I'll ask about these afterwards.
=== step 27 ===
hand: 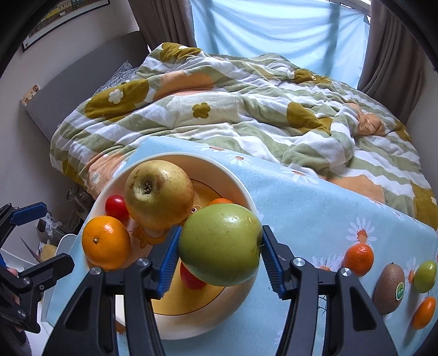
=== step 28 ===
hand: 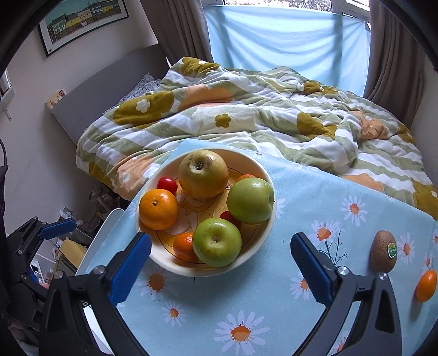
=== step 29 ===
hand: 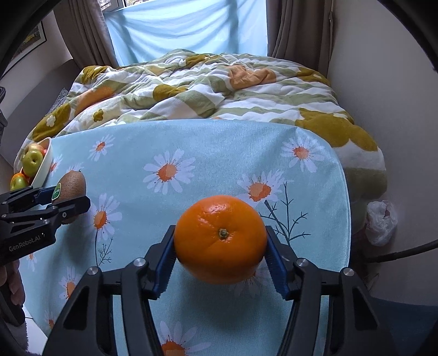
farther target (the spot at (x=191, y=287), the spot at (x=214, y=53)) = The spot at (x=214, y=53).
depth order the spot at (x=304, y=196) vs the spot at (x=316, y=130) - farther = The spot at (x=316, y=130).
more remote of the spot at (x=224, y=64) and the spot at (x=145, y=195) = The spot at (x=224, y=64).
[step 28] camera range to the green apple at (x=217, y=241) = 157 millimeters.
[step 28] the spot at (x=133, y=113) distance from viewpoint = 722 millimeters.
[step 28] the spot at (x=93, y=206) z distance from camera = 1038 millimeters.
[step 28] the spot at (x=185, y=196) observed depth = 266 millimeters.
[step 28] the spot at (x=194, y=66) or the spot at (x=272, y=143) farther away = The spot at (x=194, y=66).
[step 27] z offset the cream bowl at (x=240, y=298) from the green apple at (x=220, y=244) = 21 millimeters.
